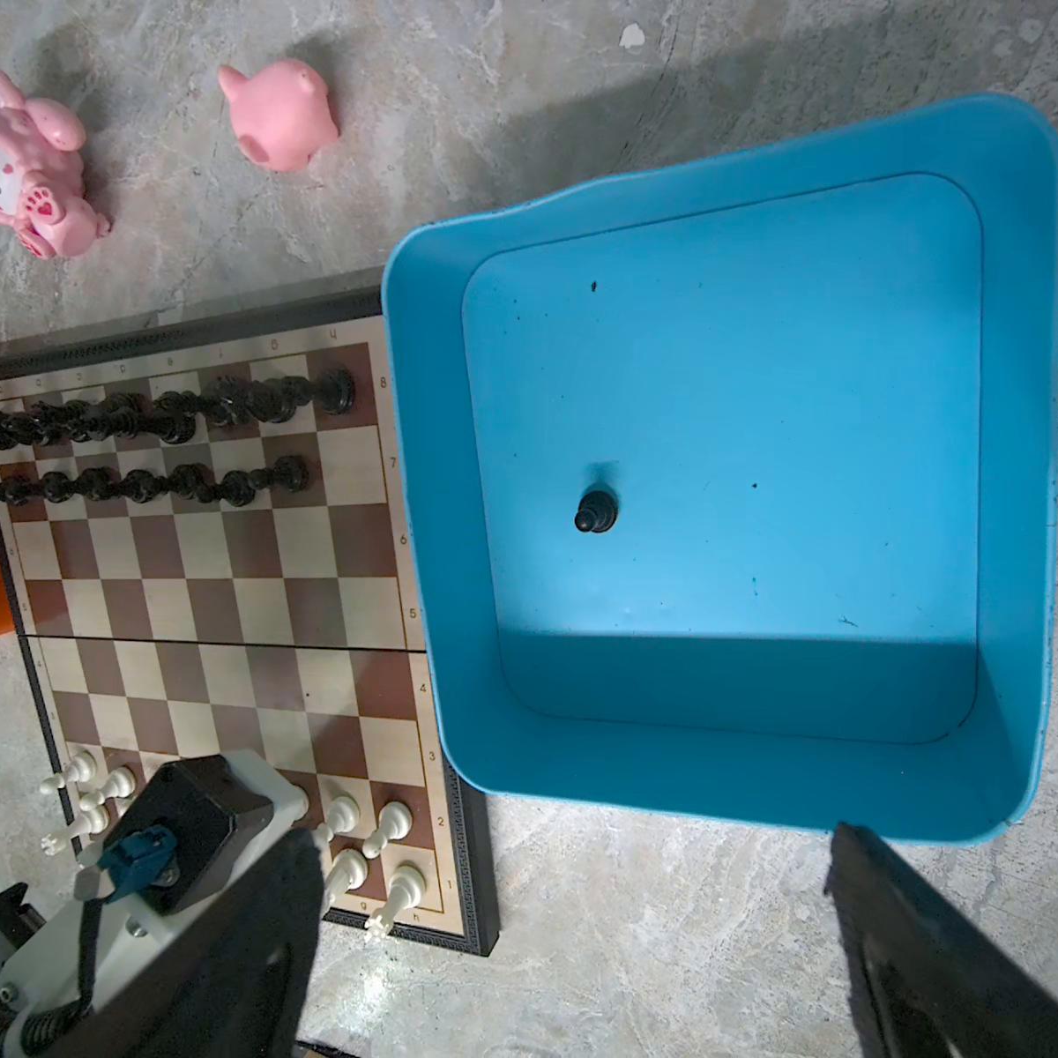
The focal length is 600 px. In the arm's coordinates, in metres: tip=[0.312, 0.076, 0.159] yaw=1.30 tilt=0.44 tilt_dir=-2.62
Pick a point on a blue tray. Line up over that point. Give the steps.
Blue tray: at (1021, 459)
Spot straight below the gripper: (685, 595)
Error right in the image: about 0.094 m
Error up in the image: about 0.054 m
Image right, in the arm's axes = (cos(yaw), sin(yaw)) = (cos(1.30), sin(1.30)) = (0.267, 0.964)
Image up, in the arm's axes = (-sin(yaw), cos(yaw)) = (-0.964, 0.267)
Move = error right * image right + error up * image up = 0.094 * (0.267, 0.964) + 0.054 * (-0.964, 0.267) = (-0.027, 0.105) m
New position = tip + move = (0.312, 0.076) + (-0.027, 0.105) = (0.285, 0.181) m
Distance to move = sqrt((-0.027)^2 + 0.105^2) = 0.108 m
Lined up to begin with (within 0.02 m)? 0.108 >= 0.02, so no
